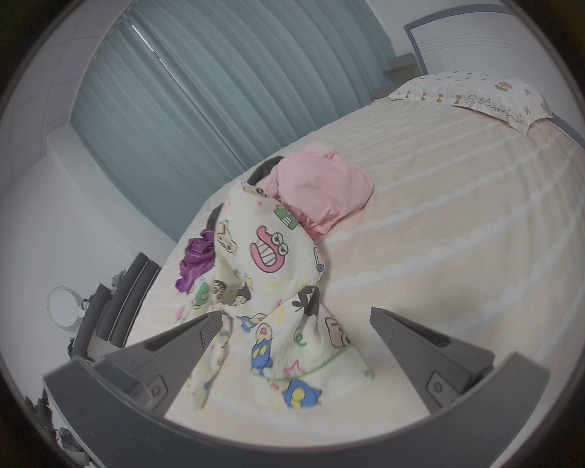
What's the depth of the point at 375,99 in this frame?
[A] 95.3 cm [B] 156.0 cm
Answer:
A
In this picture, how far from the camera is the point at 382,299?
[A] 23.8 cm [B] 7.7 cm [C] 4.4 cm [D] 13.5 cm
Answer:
D
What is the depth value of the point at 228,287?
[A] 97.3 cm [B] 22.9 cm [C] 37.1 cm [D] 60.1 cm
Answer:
B
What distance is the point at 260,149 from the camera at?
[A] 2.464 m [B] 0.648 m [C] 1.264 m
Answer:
C
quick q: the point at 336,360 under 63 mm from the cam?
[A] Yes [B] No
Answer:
B
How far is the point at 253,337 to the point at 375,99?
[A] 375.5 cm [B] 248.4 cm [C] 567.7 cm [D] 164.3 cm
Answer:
D
